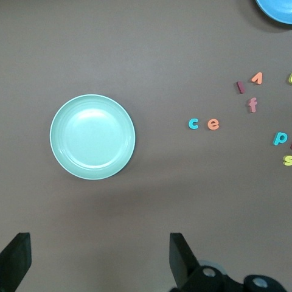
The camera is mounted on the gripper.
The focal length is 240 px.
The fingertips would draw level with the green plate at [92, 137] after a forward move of 40.1 cm.
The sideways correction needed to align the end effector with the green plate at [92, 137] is 4.6 cm to the left.
